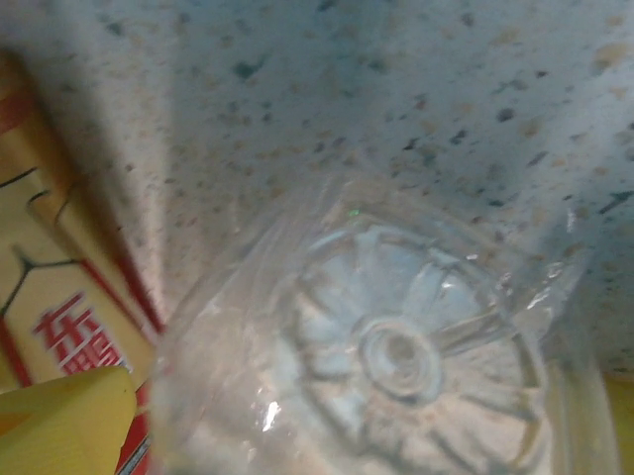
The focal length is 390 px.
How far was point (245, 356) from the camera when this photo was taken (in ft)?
0.381

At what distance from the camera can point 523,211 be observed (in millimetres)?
67

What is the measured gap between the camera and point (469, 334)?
3.44 inches

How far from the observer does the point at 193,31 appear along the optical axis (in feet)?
0.239

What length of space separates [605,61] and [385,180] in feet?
0.120

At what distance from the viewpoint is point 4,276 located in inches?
3.23

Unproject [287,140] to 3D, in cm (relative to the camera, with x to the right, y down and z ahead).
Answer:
(-0.6, -2.0, 7.8)

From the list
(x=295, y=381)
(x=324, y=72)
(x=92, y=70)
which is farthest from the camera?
(x=295, y=381)

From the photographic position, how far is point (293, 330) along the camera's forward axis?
106mm

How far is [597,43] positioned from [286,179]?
56mm

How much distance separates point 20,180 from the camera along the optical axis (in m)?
0.083

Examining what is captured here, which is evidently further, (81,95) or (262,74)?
(81,95)

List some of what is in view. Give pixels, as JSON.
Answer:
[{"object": "clear bottle", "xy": [396, 356]}]

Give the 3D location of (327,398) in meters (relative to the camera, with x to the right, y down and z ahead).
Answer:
(0.003, 0.044, 0.109)

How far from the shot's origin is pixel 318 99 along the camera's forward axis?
7.0 cm

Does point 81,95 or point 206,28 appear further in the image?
point 81,95

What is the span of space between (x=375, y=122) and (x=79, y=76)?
7.3 centimetres

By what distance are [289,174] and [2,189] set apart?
60 mm
